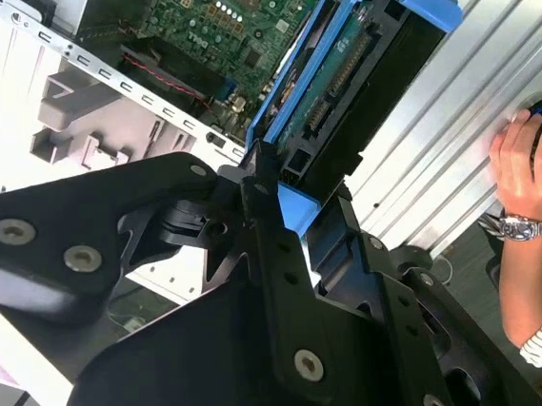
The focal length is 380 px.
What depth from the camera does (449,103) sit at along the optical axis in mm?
494

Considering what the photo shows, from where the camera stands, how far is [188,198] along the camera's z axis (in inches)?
4.08

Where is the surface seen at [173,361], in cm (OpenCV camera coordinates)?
(-1.6, 2.6, 6.2)

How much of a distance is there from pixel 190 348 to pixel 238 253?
0.108 ft

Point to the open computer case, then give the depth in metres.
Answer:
[67,49], 0.341 metres

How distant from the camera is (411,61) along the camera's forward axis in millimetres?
114

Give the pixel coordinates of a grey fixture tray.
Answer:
(62, 118)

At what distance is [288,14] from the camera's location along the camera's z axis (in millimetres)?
446

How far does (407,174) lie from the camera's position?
548mm

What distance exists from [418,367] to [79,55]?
0.38m

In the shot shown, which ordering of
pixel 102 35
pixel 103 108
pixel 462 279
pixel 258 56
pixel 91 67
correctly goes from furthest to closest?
pixel 462 279
pixel 103 108
pixel 258 56
pixel 102 35
pixel 91 67

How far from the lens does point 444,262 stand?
1654 mm

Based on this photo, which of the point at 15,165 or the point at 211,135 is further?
the point at 15,165

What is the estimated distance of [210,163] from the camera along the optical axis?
0.57 metres

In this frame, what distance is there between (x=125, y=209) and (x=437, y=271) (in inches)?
70.67

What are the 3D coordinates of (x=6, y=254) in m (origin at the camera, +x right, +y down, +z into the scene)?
(-0.044, 0.008, 0.062)

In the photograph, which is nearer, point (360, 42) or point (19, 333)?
point (19, 333)

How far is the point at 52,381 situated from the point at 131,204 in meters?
0.04

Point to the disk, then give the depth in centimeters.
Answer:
[348,66], 11.9 centimeters

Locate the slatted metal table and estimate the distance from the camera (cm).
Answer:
(457, 99), 49.1 cm

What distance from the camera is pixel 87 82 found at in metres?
0.52
